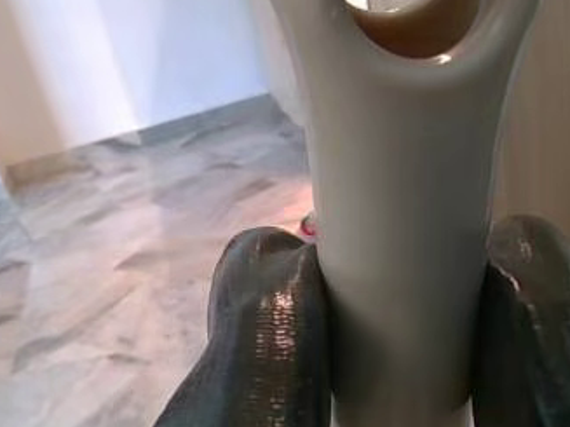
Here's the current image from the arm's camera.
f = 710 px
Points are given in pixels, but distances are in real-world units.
Q1. how far the spot at (522, 314) from the spot at (285, 387)
A1. Roughly 1 inch.

Q2. Nearer to camera: the spot at (333, 338), or the spot at (445, 75)?
A2. The spot at (445, 75).

Q3. Depth to the spot at (229, 318), please.
A3. Roughly 3 inches.

Q4. Tell me the distance between the camera and the spot at (522, 314).
A4. Roughly 3 inches.

Q5. How far off is the spot at (396, 384) from whoever took this picture?
A5. Roughly 3 inches.

Q6. Depth reading at the spot at (309, 366)?
A6. Roughly 3 inches.

